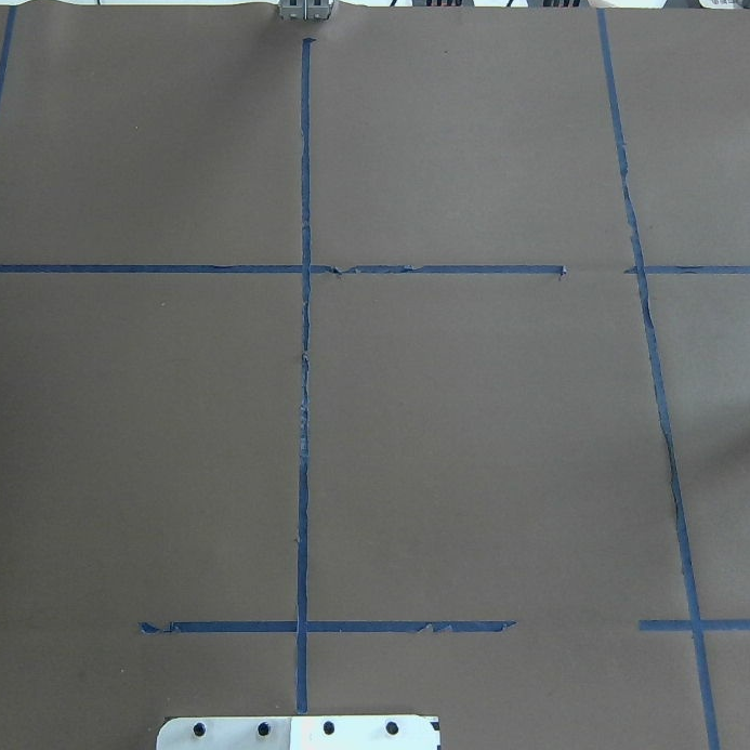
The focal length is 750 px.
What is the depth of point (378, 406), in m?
0.84
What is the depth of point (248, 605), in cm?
76.3
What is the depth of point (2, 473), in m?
0.81
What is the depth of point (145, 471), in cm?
81.5
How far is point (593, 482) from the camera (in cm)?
81.3
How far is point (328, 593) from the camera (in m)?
0.77
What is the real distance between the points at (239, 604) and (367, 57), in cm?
71.9
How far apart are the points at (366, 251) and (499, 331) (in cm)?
18.4
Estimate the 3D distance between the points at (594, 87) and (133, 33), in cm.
62.4
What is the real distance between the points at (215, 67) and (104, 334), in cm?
40.3
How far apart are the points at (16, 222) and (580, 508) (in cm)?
73.7
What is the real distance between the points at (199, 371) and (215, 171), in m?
0.27
